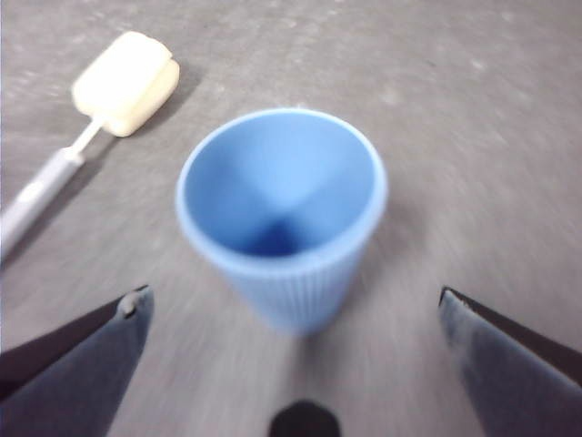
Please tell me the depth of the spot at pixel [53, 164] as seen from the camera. The range from the camera to the spot at pixel [53, 164] is 0.289 m.
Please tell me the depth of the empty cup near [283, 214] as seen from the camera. The range from the camera to the empty cup near [283, 214] is 0.219 m.
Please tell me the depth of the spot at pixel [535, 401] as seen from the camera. The range from the camera to the spot at pixel [535, 401] is 0.090 m.
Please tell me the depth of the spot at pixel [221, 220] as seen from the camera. The range from the camera to the spot at pixel [221, 220] is 0.192 m.
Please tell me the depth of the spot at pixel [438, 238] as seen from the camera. The range from the camera to the spot at pixel [438, 238] is 0.262 m.
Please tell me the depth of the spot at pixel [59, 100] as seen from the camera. The range from the camera to the spot at pixel [59, 100] is 0.362 m.
